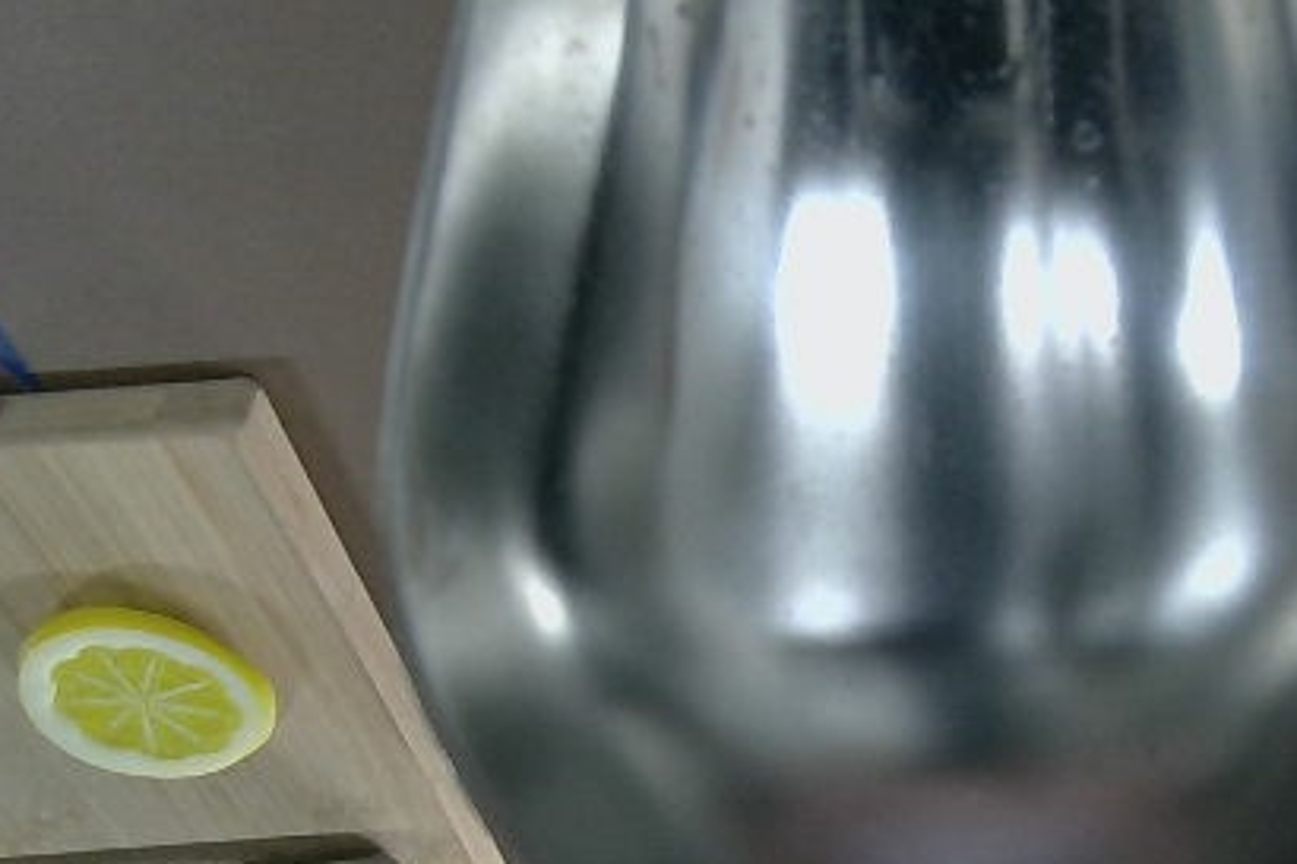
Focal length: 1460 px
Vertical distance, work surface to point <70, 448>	1.7 cm
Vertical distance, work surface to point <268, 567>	1.7 cm
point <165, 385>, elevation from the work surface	0.0 cm
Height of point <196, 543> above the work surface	1.7 cm
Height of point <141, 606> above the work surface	1.8 cm
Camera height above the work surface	25.4 cm
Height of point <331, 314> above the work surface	0.0 cm
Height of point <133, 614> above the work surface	2.7 cm
